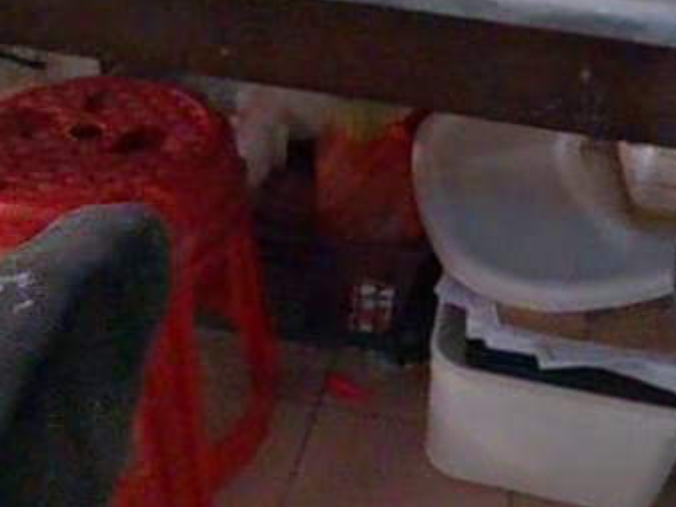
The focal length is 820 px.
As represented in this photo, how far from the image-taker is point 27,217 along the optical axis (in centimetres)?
69.5

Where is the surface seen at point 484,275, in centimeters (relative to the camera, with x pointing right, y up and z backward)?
(16.0, -2.4, -90.1)

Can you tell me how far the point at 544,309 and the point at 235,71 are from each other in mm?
485

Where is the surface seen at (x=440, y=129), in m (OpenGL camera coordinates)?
(0.137, 0.168, -1.104)

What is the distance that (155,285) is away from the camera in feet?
0.32

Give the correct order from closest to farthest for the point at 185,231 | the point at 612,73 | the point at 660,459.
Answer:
1. the point at 612,73
2. the point at 185,231
3. the point at 660,459

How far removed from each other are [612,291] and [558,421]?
15.8cm

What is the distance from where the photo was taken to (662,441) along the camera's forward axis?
899mm

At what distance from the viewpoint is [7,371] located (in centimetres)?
6.7

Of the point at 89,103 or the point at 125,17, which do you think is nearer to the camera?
the point at 125,17

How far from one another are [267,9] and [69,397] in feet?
1.48

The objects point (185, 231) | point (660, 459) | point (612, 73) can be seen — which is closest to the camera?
point (612, 73)

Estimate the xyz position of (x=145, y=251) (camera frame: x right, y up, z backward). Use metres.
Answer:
(-0.021, 0.000, -0.092)

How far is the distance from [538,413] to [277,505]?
32.3 cm

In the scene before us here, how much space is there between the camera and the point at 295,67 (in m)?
0.52

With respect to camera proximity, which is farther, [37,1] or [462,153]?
[462,153]

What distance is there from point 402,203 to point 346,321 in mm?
201

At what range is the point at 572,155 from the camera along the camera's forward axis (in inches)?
42.70

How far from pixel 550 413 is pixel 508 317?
123mm

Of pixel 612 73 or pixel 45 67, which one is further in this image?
pixel 45 67

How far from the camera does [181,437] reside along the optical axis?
0.84 meters

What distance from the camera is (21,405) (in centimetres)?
6.6

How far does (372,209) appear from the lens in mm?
1075
